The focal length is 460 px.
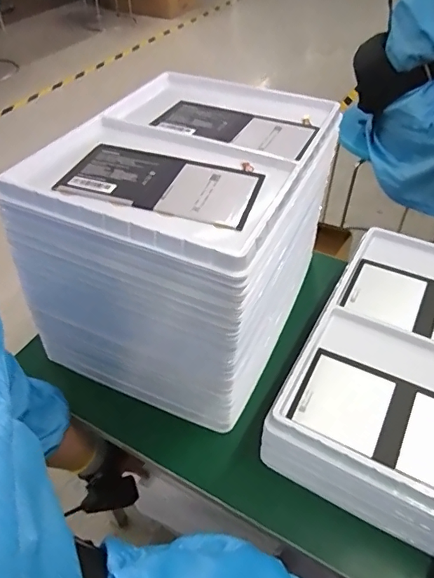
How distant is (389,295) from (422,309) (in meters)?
0.037

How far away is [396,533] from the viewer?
1.405 ft

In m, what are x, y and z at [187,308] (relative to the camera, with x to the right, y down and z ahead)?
(-0.025, 0.016, 0.391)

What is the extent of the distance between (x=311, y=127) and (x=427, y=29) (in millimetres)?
530

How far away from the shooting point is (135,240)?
367 mm

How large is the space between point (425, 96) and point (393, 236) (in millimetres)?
465

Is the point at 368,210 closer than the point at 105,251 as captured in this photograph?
No

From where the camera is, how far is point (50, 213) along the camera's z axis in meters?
0.387

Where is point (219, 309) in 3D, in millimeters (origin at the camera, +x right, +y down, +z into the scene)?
(2, 16, 375)

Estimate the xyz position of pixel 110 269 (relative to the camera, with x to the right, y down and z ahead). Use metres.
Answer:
(-0.094, -0.017, 0.402)

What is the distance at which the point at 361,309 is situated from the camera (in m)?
0.531

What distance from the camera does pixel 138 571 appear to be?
0.262 m

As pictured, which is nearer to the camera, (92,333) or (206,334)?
(206,334)

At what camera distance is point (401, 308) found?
535 millimetres

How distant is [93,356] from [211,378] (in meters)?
0.146

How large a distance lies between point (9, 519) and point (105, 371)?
337 millimetres

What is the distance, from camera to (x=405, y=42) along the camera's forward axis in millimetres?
912

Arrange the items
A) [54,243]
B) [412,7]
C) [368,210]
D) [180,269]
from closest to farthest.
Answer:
[180,269] → [54,243] → [412,7] → [368,210]

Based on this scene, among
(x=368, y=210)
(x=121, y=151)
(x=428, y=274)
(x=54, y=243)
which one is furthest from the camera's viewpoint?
(x=368, y=210)

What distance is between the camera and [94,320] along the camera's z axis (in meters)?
0.463

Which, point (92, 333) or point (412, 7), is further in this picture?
point (412, 7)

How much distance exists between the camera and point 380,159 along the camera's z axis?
1035mm

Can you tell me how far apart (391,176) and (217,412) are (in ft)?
2.507
